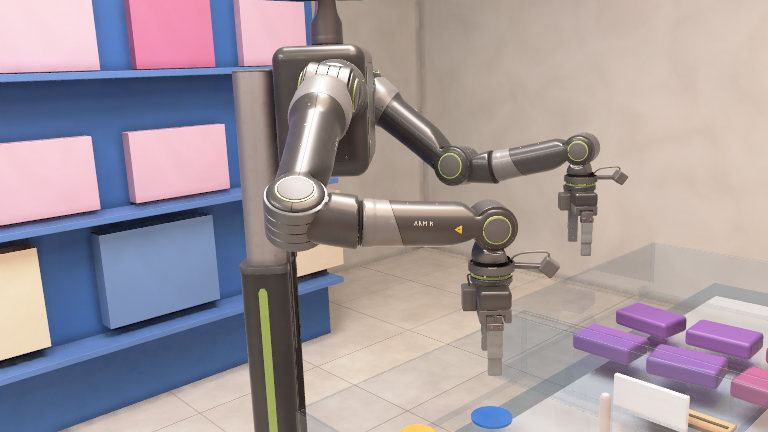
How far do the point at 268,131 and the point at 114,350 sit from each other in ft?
5.083

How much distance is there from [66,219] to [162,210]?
0.344 meters

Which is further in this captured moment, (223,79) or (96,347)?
(223,79)

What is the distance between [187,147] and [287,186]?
6.417 feet

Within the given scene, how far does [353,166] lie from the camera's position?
1.373m

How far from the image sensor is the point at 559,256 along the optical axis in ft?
13.935

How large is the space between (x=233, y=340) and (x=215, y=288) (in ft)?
1.099

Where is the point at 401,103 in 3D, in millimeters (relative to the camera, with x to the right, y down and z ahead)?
(43, -274, 1628)

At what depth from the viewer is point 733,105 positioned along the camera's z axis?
3.331m

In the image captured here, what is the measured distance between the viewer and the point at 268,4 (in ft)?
9.712

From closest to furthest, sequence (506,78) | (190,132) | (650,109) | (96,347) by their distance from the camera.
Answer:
(96,347) → (190,132) → (650,109) → (506,78)

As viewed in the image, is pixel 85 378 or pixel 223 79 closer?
pixel 85 378

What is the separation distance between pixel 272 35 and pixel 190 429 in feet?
5.591

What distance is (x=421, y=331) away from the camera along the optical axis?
11.468ft

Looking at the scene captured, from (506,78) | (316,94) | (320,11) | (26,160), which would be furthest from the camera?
(506,78)

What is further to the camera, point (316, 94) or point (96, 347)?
point (96, 347)

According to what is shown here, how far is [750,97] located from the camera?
3.267 meters

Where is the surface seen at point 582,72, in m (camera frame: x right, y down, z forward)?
(1.159, -0.838, 3.909)

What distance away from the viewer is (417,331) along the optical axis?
3498mm

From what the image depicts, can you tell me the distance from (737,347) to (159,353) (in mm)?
2332

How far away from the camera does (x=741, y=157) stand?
10.974 ft

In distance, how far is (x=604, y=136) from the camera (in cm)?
387.5

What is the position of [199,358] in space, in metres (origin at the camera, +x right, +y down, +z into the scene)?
(-0.832, 0.642, 3.017)
